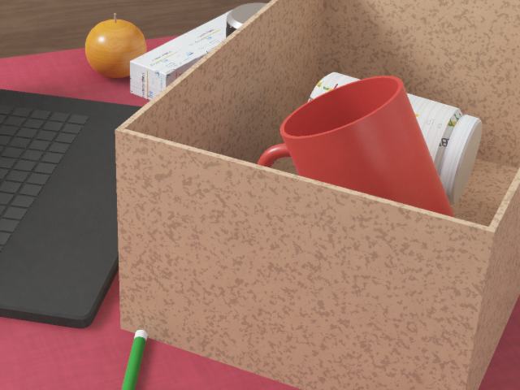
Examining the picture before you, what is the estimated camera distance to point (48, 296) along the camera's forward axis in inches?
33.84

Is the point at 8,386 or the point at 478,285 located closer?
the point at 478,285

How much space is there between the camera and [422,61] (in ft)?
3.475

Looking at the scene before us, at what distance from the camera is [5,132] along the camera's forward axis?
1066 millimetres

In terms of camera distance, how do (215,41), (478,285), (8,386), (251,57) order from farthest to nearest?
(215,41) > (251,57) > (8,386) > (478,285)

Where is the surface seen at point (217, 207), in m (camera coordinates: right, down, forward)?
(-0.028, 0.008, 0.754)

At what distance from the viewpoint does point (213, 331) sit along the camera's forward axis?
2.658 ft

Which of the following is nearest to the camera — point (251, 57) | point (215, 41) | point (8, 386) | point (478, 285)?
point (478, 285)

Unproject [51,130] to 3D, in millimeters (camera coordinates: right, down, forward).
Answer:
(-198, -61, 1075)

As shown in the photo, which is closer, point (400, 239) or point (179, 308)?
point (400, 239)

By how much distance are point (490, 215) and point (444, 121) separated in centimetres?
15.4

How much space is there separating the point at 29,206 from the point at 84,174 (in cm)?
6.9

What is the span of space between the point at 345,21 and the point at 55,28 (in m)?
0.491

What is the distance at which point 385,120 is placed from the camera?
2.483ft

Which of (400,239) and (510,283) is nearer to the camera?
(400,239)

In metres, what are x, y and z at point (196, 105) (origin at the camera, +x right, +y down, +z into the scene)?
(-0.048, -0.068, 0.861)

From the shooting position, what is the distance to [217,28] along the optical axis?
48.53 inches

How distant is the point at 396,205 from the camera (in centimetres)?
69.4

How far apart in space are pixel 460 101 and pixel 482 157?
2.34 inches

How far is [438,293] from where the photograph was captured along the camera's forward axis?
28.03 inches

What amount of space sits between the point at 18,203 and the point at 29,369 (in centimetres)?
20.1

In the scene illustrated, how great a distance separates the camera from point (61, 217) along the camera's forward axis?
951 mm

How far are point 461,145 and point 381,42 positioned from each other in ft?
0.746
